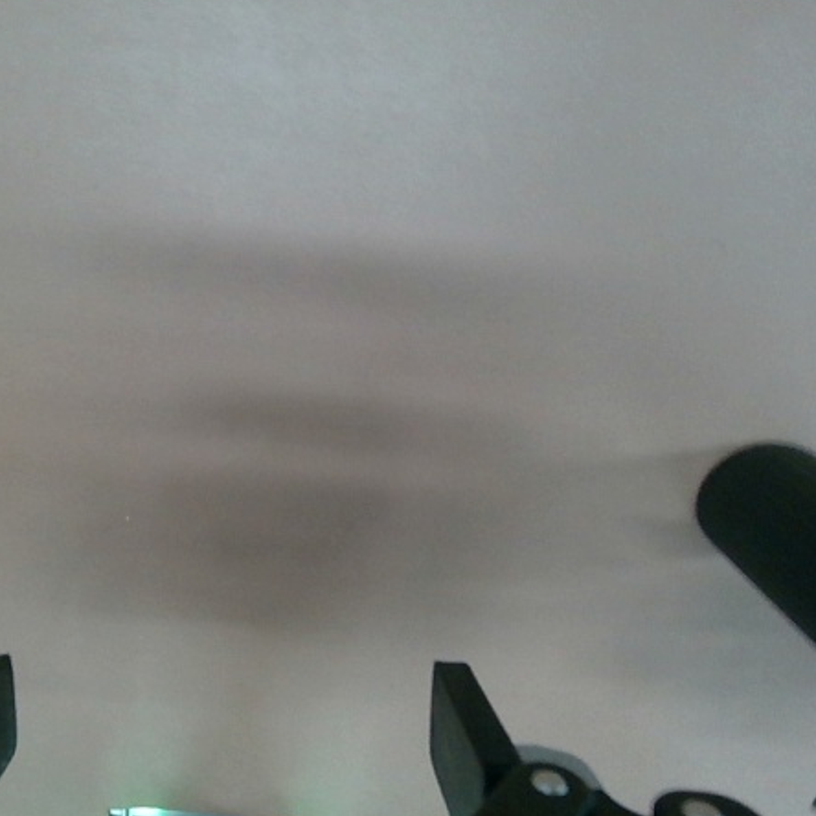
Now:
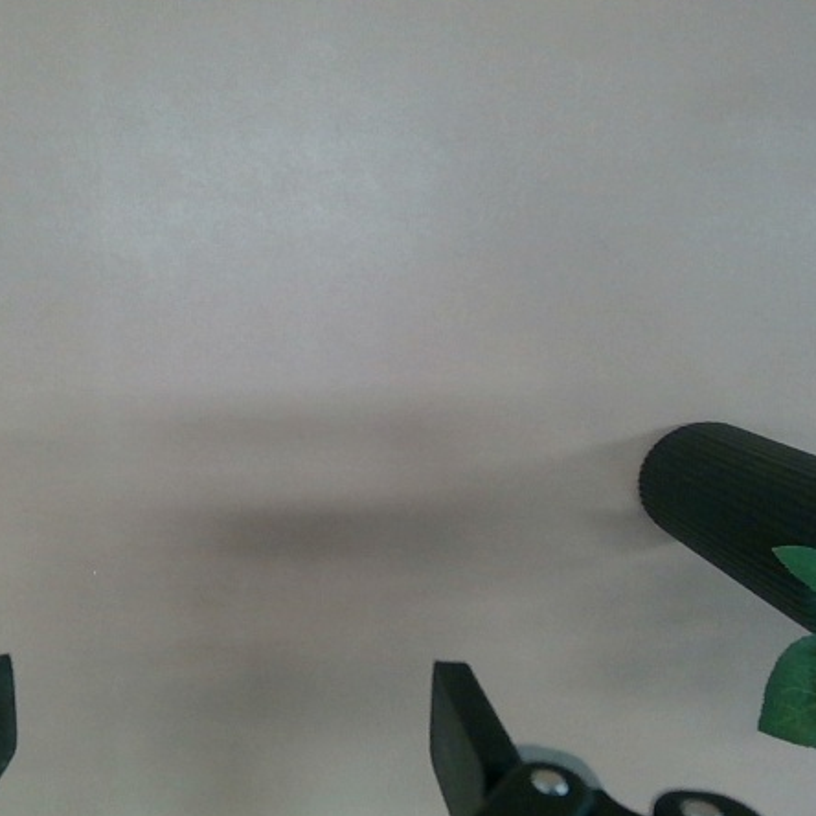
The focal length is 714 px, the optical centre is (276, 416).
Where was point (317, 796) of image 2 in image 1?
[322, 743]
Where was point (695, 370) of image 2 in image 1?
[785, 389]
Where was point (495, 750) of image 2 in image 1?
on the gripper
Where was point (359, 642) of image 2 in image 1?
[386, 612]
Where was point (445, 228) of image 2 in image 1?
[554, 206]
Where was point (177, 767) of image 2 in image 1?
[190, 704]
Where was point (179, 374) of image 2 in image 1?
[239, 328]
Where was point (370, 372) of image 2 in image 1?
[444, 351]
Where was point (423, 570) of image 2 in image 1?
[463, 553]
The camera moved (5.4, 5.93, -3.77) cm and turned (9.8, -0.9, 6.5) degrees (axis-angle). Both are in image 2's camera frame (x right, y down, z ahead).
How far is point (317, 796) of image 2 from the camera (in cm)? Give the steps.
Same point in image 1: (322, 743)
Lens distortion: small
Corrected for the turn = (322, 743) rotated by (-9.8, 0.9, -6.5) degrees = (386, 896)
Parallax in y = 896 - 796 = 100 px
Pixels from centre = 896 - 416 = 480 px
Depth = (focal length * move down - pixels from centre * move ahead) / parallax = (714 * 5.93 - 480 * (-3.77)) / 100 = (4234.02 - (-1809.6)) / 100 = 6043.62 / 100 = 60.4 cm
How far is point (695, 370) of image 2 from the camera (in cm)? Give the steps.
Same point in image 1: (785, 389)
Lens distortion: small
Corrected for the turn = (785, 389) rotated by (-9.8, 0.9, -6.5) degrees = (803, 453)
Parallax in x = 803 - 695 = 108 px
Pixels from centre = 803 - 276 = 527 px
Depth = (focal length * move right - pixels from centre * move ahead) / parallax = (714 * 5.4 - 527 * (-3.77)) / 108 = (3855.6 - (-1986.79)) / 108 = 5842.39 / 108 = 54.1 cm
